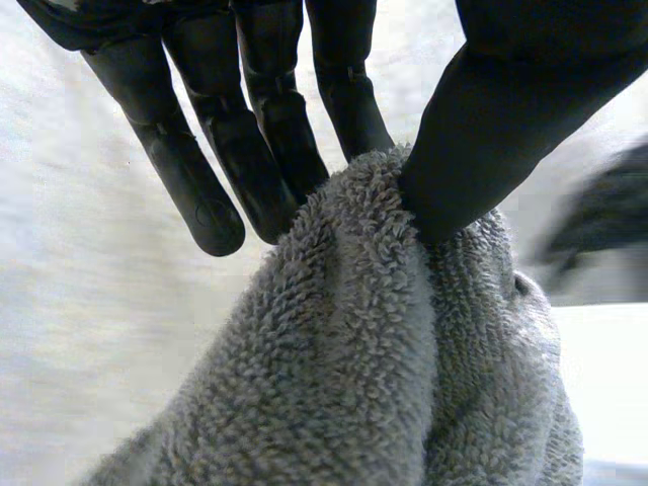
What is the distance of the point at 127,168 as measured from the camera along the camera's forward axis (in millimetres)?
629

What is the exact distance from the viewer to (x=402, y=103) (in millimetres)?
989

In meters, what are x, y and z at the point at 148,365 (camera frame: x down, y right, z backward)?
(0.179, -0.266, -0.595)

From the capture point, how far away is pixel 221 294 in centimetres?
67.1

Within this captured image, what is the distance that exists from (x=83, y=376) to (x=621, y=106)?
204.9 centimetres

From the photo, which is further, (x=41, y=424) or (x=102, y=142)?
(x=102, y=142)

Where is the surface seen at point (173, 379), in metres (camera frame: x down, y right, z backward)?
(0.204, -0.233, -0.609)

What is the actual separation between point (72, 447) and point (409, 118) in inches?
36.61

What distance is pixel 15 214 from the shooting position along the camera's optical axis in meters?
0.543

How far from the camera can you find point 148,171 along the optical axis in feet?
2.119

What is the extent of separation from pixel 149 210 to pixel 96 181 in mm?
85

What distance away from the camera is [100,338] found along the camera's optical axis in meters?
0.569

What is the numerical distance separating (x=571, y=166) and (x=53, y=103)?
146.0 cm

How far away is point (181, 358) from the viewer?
0.621m

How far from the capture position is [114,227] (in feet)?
1.985

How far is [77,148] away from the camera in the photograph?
0.597 metres

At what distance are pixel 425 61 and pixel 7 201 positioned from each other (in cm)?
98.4

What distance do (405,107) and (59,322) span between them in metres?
0.852

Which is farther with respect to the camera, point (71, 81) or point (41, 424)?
point (71, 81)

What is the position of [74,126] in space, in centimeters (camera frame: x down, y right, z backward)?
(-18.4, -38.2, -60.0)
